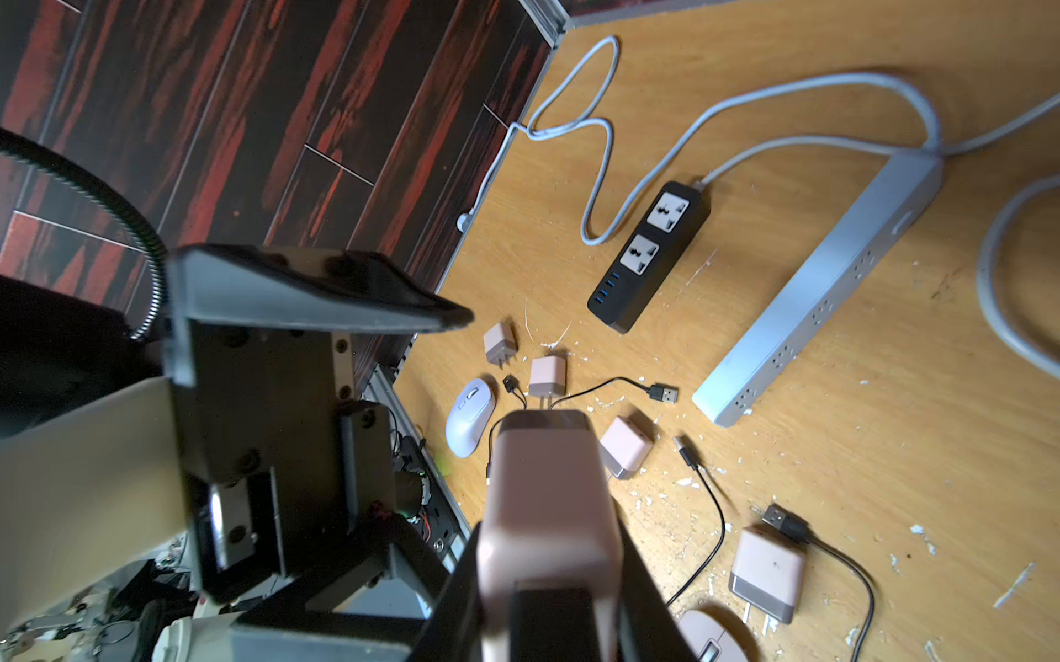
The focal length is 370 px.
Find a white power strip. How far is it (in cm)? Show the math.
Location: (892, 201)
Edge pixels: (800, 267), (842, 302)
Apparent size = √((842 - 800)² + (302 - 267)²) = 55 px
Real size ≈ 4.2 cm
Depth = focal length × real size / apparent size = 370 × 4.2 / 55 = 28.3 cm
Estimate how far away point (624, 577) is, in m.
0.074
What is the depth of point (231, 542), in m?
0.129
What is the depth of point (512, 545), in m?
0.065
